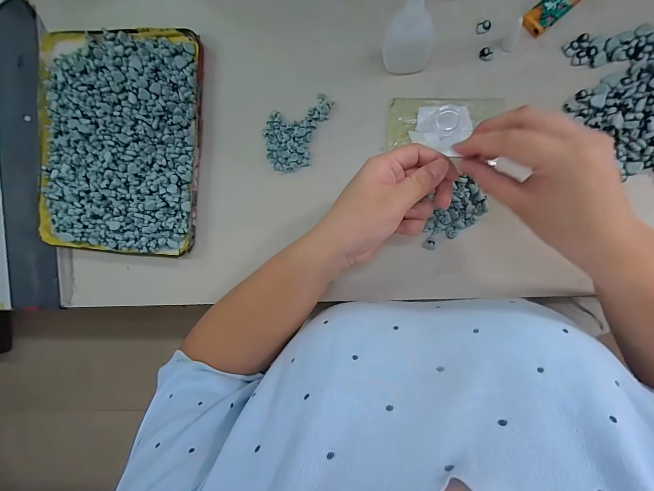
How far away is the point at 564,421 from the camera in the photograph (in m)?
0.188

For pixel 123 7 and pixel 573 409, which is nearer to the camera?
pixel 573 409

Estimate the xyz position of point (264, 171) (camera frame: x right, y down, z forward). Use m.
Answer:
(-0.068, -0.081, 0.353)

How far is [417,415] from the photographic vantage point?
0.207m

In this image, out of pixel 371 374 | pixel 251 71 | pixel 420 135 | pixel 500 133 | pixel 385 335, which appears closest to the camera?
pixel 500 133

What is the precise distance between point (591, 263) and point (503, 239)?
0.112 meters

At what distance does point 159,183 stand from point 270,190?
123mm

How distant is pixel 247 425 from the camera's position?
0.231 metres

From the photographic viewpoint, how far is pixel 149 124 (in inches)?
13.95

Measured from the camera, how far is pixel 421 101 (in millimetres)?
321

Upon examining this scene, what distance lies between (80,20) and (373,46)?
341 millimetres

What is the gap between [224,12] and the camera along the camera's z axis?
1.163ft

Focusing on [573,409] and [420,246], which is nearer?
[573,409]

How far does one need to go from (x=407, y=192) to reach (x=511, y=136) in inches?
3.00

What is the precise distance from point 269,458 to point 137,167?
12.80 inches

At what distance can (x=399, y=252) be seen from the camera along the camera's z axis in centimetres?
33.9

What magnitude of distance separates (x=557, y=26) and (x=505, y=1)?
0.053 meters

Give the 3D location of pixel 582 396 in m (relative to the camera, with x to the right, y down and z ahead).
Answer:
(0.155, 0.091, 0.196)

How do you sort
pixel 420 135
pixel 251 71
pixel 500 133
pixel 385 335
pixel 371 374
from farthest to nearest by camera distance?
1. pixel 251 71
2. pixel 420 135
3. pixel 385 335
4. pixel 371 374
5. pixel 500 133

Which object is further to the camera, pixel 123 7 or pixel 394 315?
pixel 123 7

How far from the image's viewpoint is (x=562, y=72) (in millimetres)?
303

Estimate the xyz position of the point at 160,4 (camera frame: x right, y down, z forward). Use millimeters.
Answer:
(-188, -271, 364)

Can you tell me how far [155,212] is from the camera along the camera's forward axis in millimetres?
360
